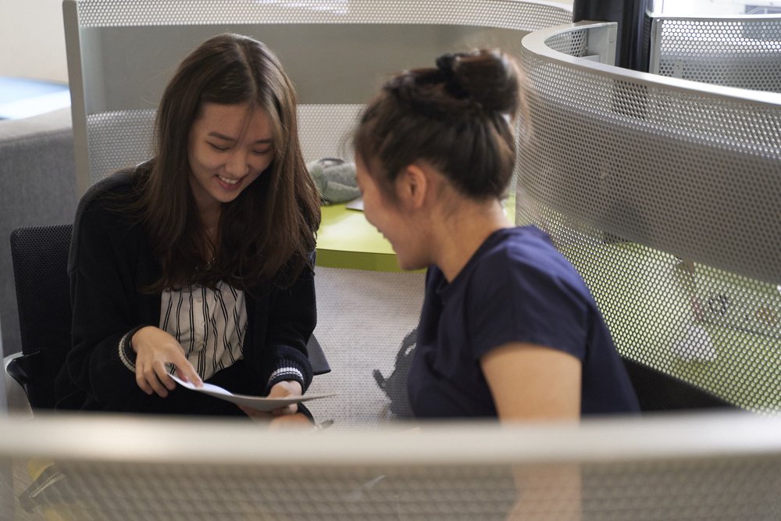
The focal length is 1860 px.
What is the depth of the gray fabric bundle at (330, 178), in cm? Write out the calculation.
Opposite edges: (309, 173), (355, 173)
True size ≈ 8.7 cm
Apparent size = 355 - 309 = 46 px
Depth = focal length * true size / apparent size = 1860 * 8.7 / 46 = 351.8 cm
